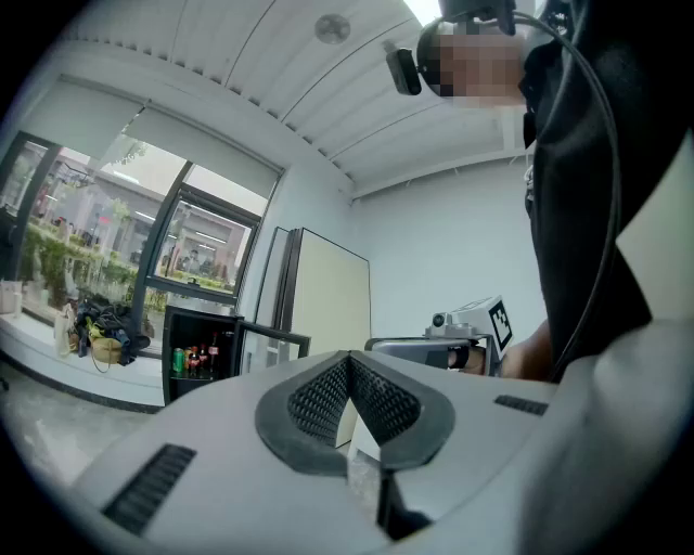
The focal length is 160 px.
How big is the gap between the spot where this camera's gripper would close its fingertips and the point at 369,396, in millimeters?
34

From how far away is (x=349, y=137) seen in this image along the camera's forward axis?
1412 millimetres

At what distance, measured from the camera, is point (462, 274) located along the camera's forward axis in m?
1.168

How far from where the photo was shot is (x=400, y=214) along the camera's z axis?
5.524 feet

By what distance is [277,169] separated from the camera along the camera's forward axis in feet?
5.063

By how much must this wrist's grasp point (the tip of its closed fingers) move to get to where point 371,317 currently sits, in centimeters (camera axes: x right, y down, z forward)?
(23.2, 37.3, 149.5)

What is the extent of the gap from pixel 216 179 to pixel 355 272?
1.644 metres

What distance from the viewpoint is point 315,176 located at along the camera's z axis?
170.5 centimetres

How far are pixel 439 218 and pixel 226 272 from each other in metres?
2.076

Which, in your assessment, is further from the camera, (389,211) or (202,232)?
(389,211)

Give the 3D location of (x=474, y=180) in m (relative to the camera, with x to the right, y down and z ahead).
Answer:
(1.220, -0.908, 1.215)

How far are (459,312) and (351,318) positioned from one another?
1.273 metres

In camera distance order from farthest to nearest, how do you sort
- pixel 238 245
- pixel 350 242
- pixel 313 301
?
pixel 350 242, pixel 238 245, pixel 313 301

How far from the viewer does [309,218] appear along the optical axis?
65.05 inches

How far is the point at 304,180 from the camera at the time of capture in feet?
5.262

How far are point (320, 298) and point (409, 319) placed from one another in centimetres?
79.0

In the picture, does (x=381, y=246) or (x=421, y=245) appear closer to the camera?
(x=421, y=245)

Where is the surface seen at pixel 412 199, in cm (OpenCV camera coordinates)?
(70.5, -81.1, 162.0)

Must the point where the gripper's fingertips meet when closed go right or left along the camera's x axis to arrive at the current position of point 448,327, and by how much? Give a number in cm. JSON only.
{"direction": "right", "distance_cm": 12.3}

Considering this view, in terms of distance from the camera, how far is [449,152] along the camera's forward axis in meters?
1.295

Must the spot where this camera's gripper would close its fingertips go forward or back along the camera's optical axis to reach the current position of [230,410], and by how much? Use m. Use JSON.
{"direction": "back", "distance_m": 0.067}

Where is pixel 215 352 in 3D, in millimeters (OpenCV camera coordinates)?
(-735, 436, 715)

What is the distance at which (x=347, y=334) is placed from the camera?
133.5cm

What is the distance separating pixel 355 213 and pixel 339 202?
10.28 inches

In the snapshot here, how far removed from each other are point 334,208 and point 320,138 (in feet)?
2.700

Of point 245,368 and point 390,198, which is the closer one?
point 245,368

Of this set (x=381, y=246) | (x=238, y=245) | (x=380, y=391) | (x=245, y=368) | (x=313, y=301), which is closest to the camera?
(x=380, y=391)
